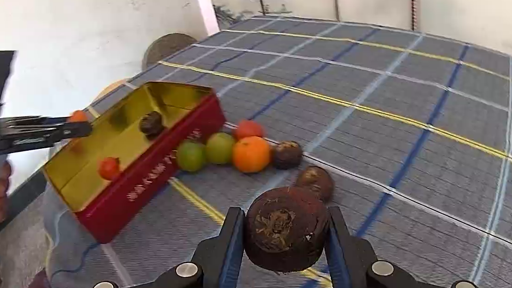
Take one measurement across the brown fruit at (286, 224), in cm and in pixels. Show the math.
Actual size ≈ 3.6 cm
Edge pixels: (281, 272), (291, 185)
Apparent size = √((291 - 281)² + (272 - 185)²) = 88 px
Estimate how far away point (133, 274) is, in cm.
21.7
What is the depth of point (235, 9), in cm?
167.5
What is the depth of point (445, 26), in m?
0.760
